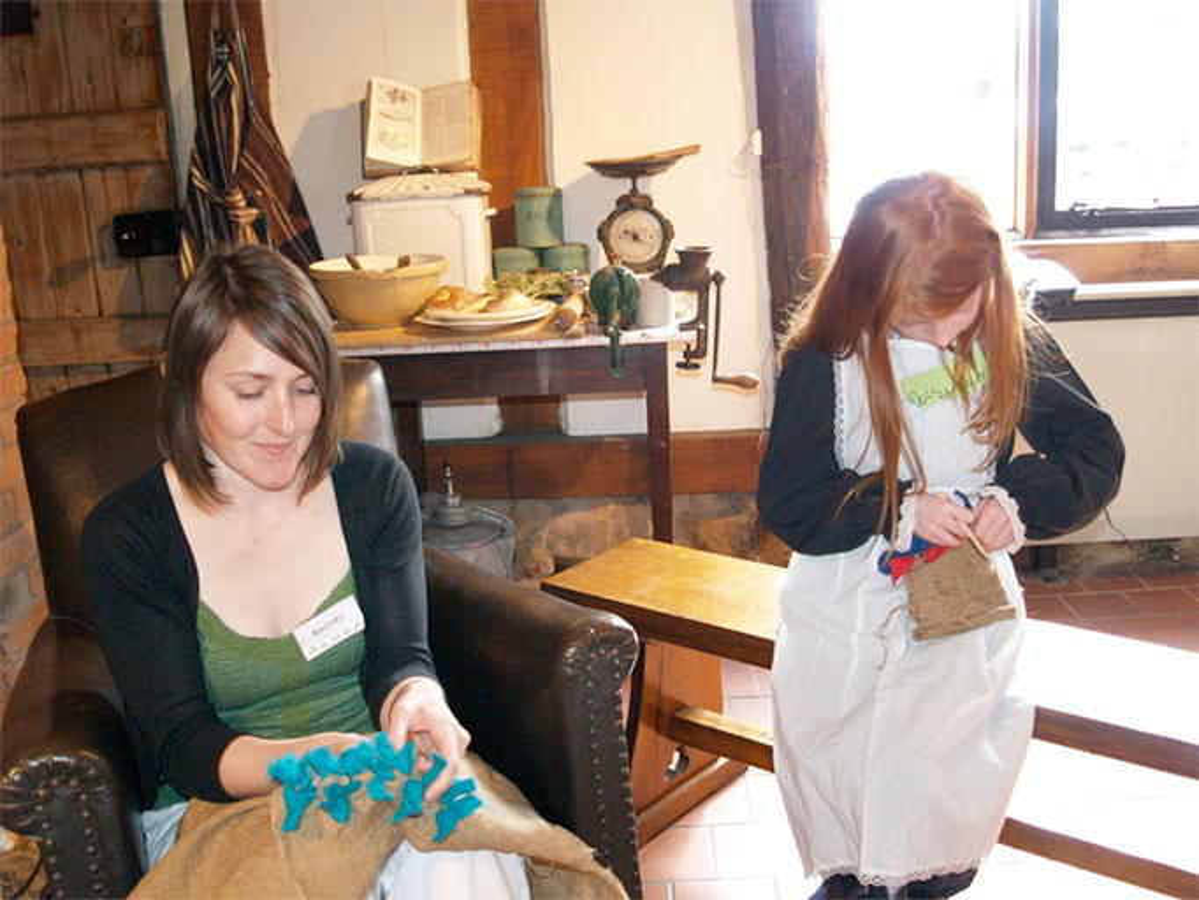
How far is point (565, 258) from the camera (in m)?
3.307
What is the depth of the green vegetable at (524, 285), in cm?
308.8
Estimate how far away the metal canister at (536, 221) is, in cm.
327.9
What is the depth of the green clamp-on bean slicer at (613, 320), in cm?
265.0
